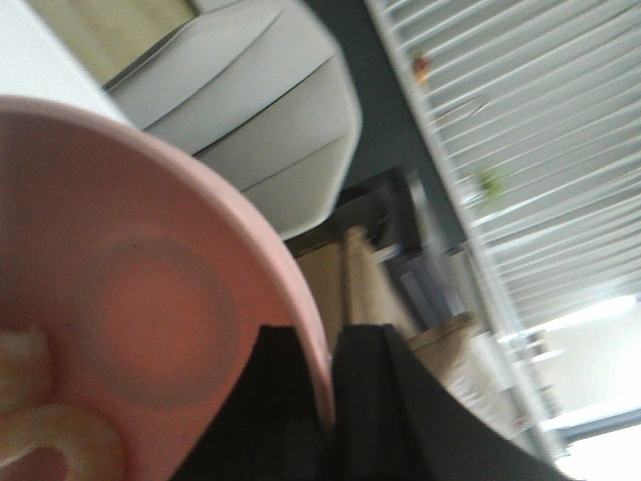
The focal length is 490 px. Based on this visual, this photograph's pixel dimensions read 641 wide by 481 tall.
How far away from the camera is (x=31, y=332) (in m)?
0.163

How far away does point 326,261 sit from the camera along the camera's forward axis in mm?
1630

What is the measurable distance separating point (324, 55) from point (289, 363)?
1037 millimetres

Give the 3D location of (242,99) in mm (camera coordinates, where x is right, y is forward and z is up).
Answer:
(-154, 1020, 266)

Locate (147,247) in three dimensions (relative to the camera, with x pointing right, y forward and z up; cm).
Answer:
(-5.4, 15.7, -0.6)

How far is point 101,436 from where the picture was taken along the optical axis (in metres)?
0.162

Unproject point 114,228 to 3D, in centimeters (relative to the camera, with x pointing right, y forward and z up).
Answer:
(-6.3, 15.4, 0.0)

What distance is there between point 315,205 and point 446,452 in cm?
98.5

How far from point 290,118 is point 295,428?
1.019m

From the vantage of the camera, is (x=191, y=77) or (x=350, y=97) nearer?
(x=191, y=77)

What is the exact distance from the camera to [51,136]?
0.123m

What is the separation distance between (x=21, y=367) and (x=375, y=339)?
12.0 cm

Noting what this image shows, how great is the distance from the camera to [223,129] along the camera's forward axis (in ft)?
3.463

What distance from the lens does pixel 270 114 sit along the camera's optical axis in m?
1.057

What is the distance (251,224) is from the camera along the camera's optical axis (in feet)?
0.343

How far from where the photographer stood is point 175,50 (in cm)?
85.0

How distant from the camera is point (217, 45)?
35.48 inches

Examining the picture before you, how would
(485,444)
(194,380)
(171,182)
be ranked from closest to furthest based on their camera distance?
(485,444) → (171,182) → (194,380)

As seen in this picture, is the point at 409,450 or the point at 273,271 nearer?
the point at 409,450

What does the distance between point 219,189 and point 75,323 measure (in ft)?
0.310

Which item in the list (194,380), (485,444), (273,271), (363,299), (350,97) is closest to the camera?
(485,444)

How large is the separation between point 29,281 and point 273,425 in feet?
0.378

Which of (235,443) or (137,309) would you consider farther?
(137,309)
